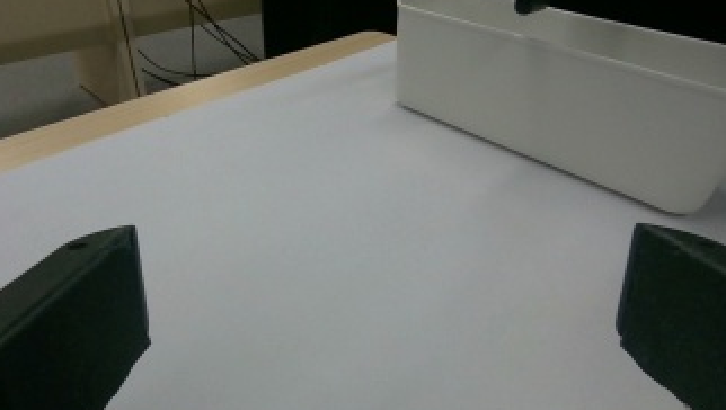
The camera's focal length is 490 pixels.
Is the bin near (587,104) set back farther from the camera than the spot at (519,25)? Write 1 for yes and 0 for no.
0
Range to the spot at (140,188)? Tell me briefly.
Around 33.4 cm.
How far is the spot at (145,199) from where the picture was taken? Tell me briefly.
32.3 cm from the camera.
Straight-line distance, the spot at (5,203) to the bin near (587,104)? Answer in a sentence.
My estimate is 39.9 cm.
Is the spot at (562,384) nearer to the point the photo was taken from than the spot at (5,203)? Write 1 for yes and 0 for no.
1
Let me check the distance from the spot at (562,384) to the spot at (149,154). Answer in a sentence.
It comes to 31.7 cm.
